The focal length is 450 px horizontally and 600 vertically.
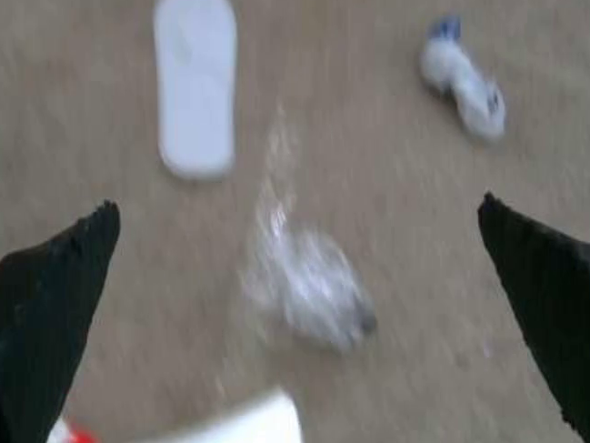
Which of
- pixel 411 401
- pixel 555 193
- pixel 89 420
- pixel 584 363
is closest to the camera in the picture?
pixel 584 363

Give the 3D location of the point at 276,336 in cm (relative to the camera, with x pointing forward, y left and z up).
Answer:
(43.0, 1.8, -8.3)

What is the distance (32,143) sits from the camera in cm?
46.1

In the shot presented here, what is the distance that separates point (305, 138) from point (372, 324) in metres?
0.208

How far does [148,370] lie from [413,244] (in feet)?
1.017

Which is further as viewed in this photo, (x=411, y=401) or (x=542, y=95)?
(x=542, y=95)

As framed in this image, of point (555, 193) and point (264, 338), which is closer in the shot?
point (264, 338)

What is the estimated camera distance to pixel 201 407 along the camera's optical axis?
38.3cm

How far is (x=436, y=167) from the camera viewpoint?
0.593 m

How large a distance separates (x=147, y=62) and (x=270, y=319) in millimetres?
301

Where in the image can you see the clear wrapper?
(307, 279)

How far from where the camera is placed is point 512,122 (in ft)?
2.219

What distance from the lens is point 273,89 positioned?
585 mm

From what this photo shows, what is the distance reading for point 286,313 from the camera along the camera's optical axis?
1.330ft

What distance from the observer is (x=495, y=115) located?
2.015 feet

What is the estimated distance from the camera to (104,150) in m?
0.479

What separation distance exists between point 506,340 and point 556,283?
442mm

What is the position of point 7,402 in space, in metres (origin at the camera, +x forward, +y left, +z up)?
(0.070, 0.047, -0.022)
